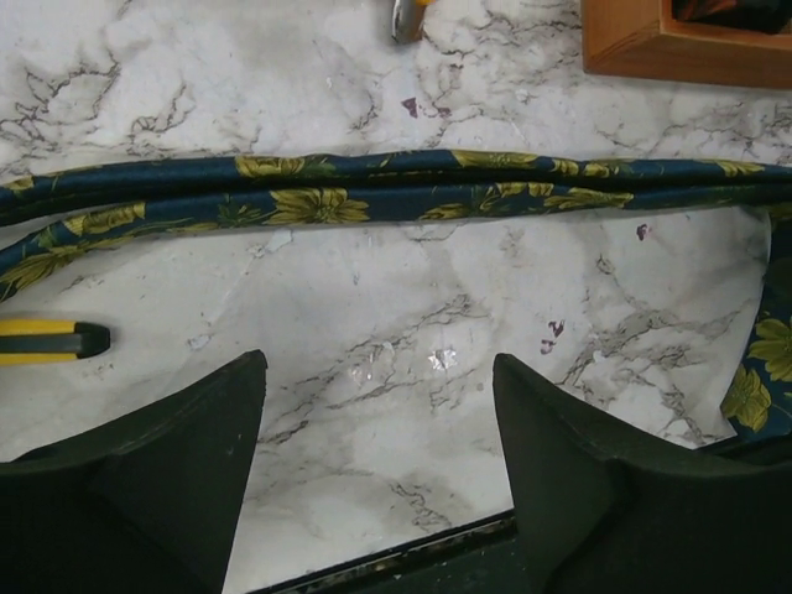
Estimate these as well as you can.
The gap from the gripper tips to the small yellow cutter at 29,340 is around 12.6 centimeters.
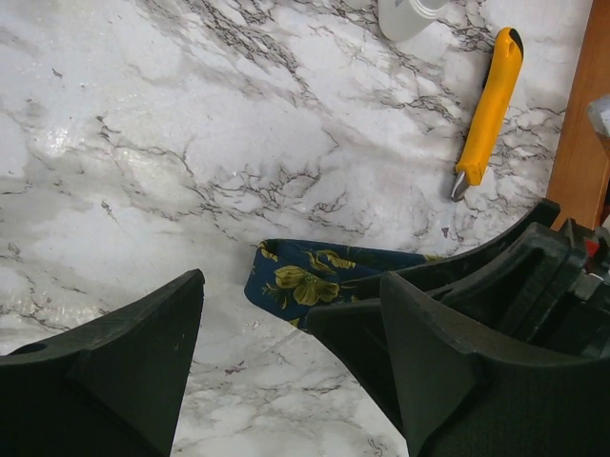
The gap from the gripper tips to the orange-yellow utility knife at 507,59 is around 27.2 centimeters.
